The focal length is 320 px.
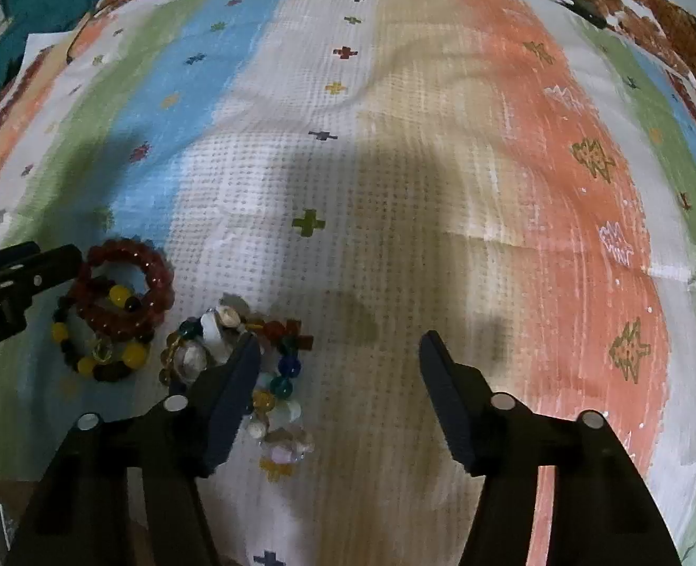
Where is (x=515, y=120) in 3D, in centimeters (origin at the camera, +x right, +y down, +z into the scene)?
(11.4, -10.7, 17.8)

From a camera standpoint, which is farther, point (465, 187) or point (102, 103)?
point (102, 103)

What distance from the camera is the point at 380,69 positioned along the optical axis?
198mm

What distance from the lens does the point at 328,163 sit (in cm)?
16.5

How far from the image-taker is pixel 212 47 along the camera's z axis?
8.79 inches

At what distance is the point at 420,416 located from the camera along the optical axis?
129 millimetres

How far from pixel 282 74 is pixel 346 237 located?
0.149 metres

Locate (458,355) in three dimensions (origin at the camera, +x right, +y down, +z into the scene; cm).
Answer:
(4.9, 3.3, 13.6)

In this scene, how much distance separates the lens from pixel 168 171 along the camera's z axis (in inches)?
6.74

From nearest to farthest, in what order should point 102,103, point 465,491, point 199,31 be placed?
point 465,491 → point 102,103 → point 199,31

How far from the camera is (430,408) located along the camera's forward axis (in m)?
0.130

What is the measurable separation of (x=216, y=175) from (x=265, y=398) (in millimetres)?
124

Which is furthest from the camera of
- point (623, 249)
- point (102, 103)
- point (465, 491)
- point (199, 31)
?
point (199, 31)

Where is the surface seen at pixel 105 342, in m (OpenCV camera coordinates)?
(-0.136, 0.036, 0.143)

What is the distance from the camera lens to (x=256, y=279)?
5.92 inches

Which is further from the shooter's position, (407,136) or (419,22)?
(419,22)

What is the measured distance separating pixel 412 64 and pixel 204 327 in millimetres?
224

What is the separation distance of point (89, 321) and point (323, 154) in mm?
163

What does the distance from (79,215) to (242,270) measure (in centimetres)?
15.0

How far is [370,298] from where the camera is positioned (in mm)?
146

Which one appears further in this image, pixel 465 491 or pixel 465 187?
pixel 465 187

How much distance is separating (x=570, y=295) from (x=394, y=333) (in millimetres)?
98

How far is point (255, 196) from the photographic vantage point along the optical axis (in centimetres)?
16.2
